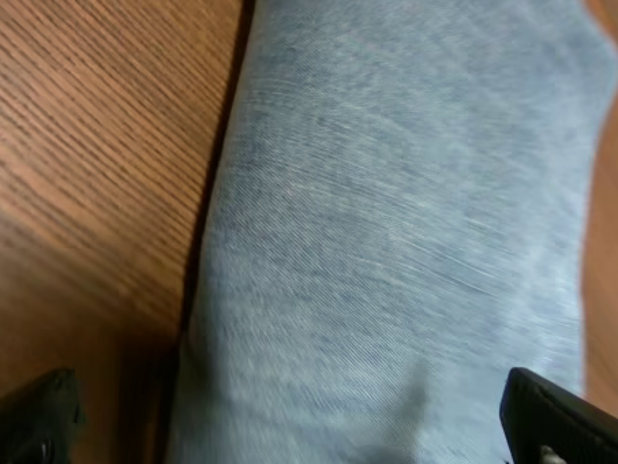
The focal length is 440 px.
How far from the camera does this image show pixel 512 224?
0.508 feet

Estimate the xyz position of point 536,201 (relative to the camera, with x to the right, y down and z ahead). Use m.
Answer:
(0.083, -0.011, 0.164)

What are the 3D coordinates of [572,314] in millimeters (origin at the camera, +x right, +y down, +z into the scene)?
(107, 34, 183)

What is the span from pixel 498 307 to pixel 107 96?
139 mm

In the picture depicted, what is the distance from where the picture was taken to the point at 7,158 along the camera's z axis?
0.108m

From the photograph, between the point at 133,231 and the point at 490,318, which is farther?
the point at 490,318

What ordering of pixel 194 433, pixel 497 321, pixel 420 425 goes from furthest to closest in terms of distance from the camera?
pixel 497 321 > pixel 420 425 > pixel 194 433

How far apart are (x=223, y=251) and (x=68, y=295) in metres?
0.043

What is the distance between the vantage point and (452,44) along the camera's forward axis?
5.33 inches

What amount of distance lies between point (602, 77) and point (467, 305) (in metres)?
0.114

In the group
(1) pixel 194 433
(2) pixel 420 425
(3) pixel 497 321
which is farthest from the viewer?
(3) pixel 497 321

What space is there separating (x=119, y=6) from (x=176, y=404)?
113mm

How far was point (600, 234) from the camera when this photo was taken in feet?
1.070

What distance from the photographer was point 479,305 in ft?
0.473

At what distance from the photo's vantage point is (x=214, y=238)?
4.49 inches

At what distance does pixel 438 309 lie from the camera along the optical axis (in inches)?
5.23

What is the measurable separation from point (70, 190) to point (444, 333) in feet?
0.373

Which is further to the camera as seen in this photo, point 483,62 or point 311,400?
point 483,62

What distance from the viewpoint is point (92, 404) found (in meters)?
0.116

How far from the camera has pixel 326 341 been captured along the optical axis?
113 mm

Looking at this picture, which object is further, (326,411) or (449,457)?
(449,457)

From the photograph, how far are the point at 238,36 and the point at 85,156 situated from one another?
6.7cm

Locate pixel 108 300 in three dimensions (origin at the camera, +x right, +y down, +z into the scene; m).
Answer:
(-0.055, 0.019, 0.120)
